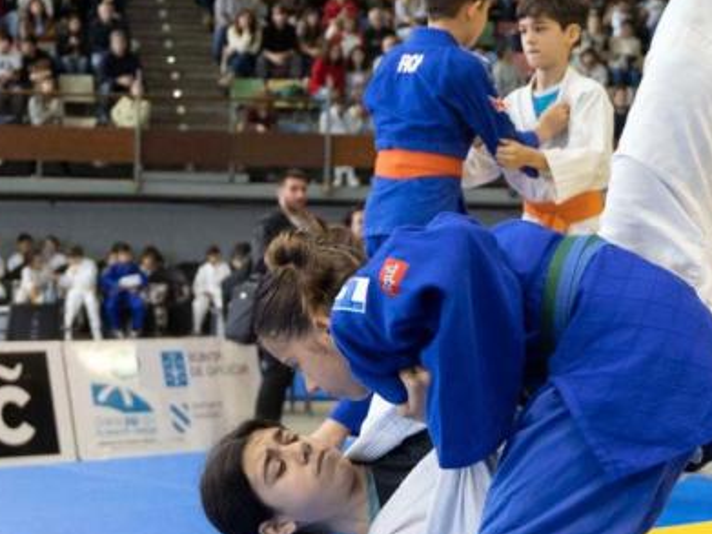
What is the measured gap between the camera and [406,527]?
3286 mm

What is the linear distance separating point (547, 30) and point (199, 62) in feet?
49.4

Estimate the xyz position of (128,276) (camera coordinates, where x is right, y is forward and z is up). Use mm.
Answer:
(-2049, 16688, -82)

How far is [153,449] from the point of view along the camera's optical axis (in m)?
10.0

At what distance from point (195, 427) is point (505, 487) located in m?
7.43

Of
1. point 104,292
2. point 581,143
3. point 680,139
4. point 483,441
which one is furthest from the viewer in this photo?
point 104,292

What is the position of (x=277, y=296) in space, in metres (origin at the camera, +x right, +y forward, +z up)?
(-0.14, 3.21, -0.05)

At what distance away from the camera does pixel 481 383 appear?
2.79 metres

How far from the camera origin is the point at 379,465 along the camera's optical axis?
11.4 feet

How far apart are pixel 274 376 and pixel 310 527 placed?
18.2ft

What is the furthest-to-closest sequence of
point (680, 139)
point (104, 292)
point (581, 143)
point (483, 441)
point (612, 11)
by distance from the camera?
point (612, 11) > point (104, 292) > point (581, 143) > point (680, 139) > point (483, 441)

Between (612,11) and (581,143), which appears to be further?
(612,11)

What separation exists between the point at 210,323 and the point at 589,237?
1365 centimetres

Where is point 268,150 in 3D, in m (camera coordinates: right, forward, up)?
(-0.82, 17.40, 1.10)

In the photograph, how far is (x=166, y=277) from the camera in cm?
1692

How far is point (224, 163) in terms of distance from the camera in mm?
17372

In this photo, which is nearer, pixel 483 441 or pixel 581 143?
pixel 483 441

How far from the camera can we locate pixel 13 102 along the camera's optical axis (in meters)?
16.8

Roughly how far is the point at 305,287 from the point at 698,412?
718mm

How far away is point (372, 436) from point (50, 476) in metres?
4.33

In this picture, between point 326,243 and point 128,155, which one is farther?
point 128,155

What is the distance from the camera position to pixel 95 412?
9.81 metres

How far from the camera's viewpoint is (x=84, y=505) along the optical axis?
22.1 ft
